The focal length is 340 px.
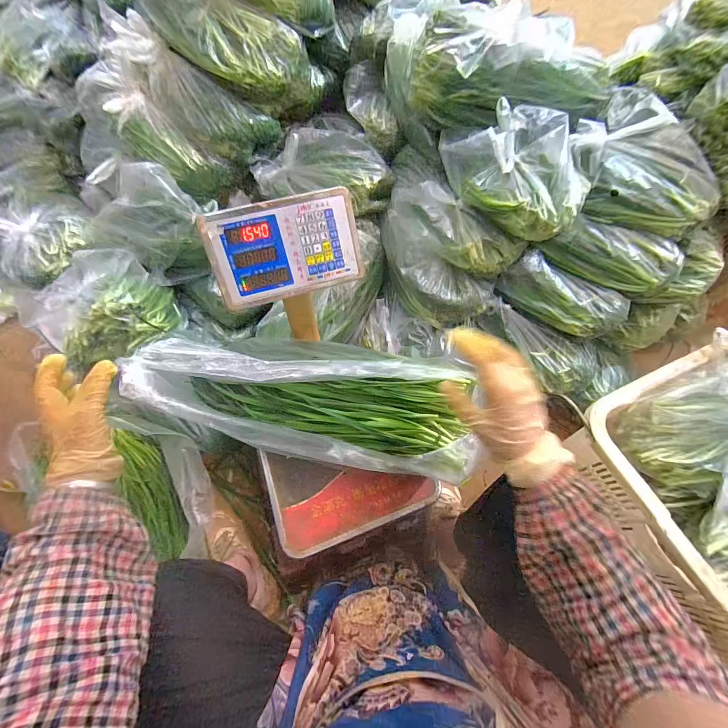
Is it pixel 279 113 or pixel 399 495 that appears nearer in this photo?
pixel 399 495

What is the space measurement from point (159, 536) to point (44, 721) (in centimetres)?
59.4

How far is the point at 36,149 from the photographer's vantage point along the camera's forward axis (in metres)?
1.17

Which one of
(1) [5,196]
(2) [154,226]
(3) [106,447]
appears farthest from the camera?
(1) [5,196]

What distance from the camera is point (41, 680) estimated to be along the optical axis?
0.22 metres

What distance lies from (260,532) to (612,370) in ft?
3.18

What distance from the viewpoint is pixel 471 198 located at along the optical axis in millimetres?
738

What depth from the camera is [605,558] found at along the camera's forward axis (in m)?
0.28

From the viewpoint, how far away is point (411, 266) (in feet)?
2.58

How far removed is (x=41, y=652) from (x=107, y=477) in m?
0.13

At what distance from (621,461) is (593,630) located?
338 mm

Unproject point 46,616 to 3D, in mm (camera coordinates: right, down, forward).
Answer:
(-227, 181, 240)

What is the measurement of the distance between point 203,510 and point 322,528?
0.26m

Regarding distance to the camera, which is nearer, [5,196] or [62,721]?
[62,721]

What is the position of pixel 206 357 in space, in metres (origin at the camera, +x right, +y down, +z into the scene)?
(-0.207, -0.008, 0.440)

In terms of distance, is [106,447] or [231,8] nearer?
[106,447]

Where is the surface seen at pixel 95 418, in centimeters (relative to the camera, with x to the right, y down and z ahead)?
(-25.2, 5.1, 31.5)

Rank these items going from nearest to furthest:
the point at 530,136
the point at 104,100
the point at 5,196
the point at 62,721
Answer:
the point at 62,721, the point at 530,136, the point at 104,100, the point at 5,196

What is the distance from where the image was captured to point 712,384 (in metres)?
0.58

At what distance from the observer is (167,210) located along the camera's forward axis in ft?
2.75

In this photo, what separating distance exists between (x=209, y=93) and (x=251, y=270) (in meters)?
0.75

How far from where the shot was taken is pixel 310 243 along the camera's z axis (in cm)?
54.7

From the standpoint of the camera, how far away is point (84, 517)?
28.1cm
